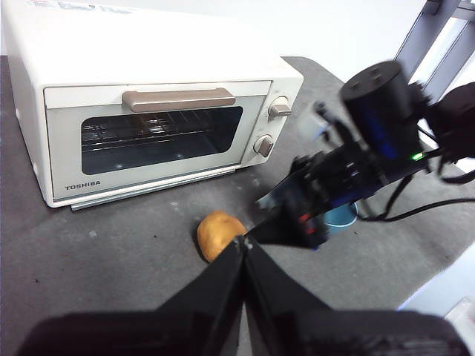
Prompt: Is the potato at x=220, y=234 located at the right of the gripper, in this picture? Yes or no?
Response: No

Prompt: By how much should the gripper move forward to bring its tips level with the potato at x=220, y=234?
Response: About 28.3 centimetres.

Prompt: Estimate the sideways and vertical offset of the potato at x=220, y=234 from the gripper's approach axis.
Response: Left: 3.1 centimetres / down: 15.3 centimetres.

